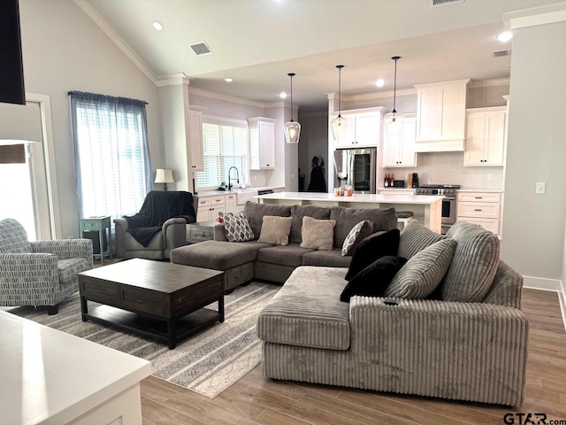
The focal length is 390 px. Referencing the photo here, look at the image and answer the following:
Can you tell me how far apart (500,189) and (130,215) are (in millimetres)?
6387

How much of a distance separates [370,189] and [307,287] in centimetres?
530

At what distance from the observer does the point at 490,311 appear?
7.06 ft

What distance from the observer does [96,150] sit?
589 centimetres

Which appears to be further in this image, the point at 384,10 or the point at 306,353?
the point at 384,10

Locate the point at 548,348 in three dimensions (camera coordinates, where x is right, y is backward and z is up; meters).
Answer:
(1.99, -2.91, -1.01)

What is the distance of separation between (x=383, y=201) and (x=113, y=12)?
15.5 feet

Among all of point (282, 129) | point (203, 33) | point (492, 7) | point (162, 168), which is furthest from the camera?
point (282, 129)

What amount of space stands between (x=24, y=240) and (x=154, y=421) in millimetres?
2807

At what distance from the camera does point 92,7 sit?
5.71 meters

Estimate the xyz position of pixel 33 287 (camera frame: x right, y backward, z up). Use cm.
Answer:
(-230, -358, -69)

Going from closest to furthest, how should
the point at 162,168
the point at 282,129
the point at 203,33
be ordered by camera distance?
the point at 203,33 < the point at 162,168 < the point at 282,129

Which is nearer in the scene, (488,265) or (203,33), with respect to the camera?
(488,265)

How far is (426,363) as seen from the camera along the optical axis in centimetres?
223

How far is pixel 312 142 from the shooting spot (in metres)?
11.1

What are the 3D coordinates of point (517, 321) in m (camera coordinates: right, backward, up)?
(1.26, -2.08, -0.58)

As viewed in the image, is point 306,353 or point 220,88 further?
point 220,88

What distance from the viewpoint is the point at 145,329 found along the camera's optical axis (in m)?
3.18

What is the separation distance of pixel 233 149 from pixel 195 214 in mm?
2865

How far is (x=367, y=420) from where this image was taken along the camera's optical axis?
83.5 inches

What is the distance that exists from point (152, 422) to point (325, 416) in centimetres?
96

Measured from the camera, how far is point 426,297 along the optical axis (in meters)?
2.34

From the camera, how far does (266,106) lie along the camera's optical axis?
941cm
